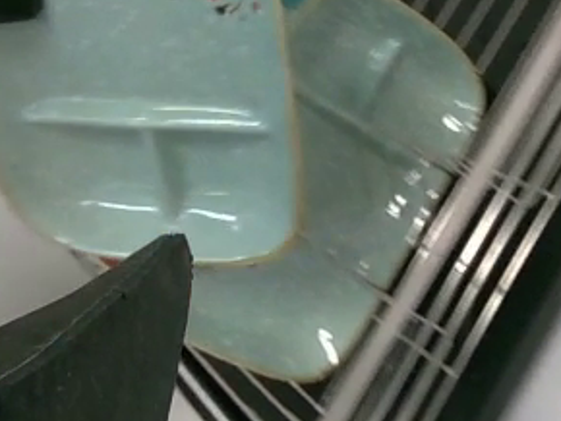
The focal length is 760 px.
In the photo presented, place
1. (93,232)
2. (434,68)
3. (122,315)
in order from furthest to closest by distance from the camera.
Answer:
(434,68) → (93,232) → (122,315)

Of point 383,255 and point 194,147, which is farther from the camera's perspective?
point 383,255

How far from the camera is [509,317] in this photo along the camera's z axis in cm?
39.3

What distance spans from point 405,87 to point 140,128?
182 millimetres

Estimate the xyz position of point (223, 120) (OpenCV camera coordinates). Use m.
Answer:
(-0.022, -0.036, 0.307)

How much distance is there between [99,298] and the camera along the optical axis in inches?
4.51

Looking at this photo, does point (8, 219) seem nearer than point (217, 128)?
No

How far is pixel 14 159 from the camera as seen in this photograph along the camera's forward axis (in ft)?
1.131

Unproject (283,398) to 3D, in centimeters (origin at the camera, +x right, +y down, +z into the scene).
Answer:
(0.3, 11.3, 47.6)

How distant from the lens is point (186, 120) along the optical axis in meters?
0.310

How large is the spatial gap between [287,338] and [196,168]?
6.06 inches

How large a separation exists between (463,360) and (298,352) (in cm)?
10.0

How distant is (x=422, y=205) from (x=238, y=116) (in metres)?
0.180

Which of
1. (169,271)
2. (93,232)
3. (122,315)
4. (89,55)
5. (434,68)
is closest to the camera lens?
(122,315)

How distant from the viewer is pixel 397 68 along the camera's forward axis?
1.421 ft

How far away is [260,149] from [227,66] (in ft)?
0.128

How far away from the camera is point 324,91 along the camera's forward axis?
0.418 metres

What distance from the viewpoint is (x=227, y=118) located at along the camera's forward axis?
0.307 meters

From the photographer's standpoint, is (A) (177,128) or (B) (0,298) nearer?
(A) (177,128)

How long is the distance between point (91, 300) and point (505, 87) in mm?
381

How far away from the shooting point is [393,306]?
0.336 m

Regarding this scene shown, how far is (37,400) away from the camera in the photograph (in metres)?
0.090

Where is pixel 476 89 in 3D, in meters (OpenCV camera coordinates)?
(0.117, -0.072, 0.441)
